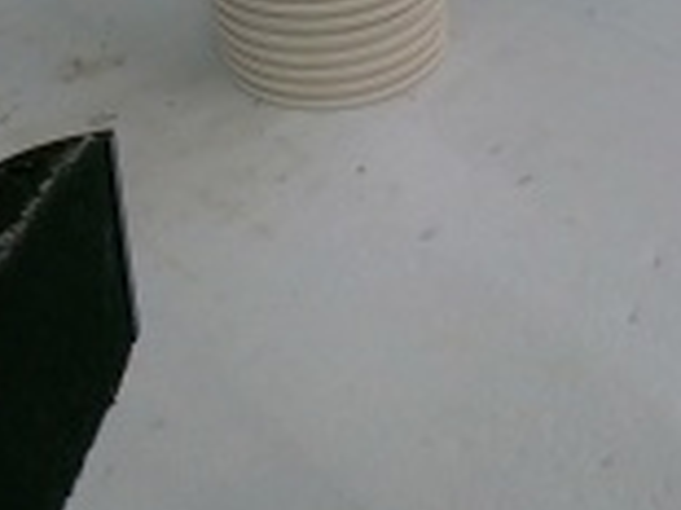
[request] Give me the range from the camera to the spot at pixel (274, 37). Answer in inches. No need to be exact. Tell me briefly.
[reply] Approximately 11 inches.
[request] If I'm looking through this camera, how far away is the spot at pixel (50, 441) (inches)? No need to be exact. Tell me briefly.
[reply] Approximately 4 inches.
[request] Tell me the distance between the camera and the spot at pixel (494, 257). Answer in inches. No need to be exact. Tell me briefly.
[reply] Somewhere near 9 inches.
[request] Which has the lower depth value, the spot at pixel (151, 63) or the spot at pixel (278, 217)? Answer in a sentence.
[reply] The spot at pixel (278, 217) is nearer.
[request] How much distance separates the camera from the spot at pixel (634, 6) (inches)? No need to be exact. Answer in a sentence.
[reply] It's roughly 12 inches from the lens.
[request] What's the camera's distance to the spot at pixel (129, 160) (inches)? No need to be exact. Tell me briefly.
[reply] 11 inches.
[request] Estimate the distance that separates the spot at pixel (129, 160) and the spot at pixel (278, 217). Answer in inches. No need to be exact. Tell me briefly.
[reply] ~2 inches
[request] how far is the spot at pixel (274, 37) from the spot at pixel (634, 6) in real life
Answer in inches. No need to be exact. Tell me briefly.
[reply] Just about 5 inches.
